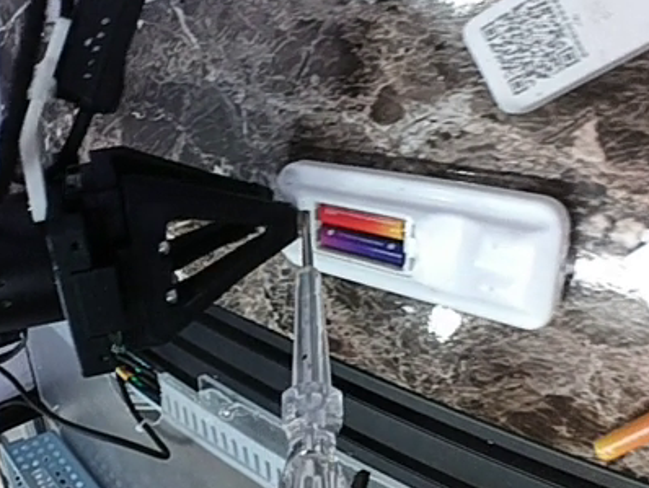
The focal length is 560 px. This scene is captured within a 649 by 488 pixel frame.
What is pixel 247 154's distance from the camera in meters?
0.289

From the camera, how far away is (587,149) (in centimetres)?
17.7

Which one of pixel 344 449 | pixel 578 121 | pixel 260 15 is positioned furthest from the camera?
pixel 344 449

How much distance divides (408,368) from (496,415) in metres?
0.047

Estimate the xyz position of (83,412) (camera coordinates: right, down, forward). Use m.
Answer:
(-0.269, 0.190, 0.569)

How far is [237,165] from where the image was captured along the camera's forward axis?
0.296 meters

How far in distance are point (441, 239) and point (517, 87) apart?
63 millimetres

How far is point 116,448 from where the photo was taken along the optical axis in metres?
0.527

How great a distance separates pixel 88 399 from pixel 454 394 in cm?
44.5

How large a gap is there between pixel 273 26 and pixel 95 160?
0.105 metres

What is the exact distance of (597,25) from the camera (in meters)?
0.145

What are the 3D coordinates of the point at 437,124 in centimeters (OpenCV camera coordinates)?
(4.5, -4.7, 21.4)

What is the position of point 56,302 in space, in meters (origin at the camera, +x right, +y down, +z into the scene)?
(-0.104, 0.023, 0.199)

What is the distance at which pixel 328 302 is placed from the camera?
10.91 inches

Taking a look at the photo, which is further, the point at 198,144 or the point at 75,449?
the point at 75,449

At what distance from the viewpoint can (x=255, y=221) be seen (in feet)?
0.752

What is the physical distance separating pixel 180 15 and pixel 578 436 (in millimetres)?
296

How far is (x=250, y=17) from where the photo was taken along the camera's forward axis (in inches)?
10.33

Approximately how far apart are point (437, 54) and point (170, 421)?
1.141 feet

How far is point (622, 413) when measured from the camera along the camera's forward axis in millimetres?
190

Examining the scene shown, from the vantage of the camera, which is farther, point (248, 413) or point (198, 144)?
point (248, 413)

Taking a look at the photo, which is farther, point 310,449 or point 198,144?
point 198,144

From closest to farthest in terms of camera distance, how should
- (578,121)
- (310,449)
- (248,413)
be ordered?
(310,449)
(578,121)
(248,413)
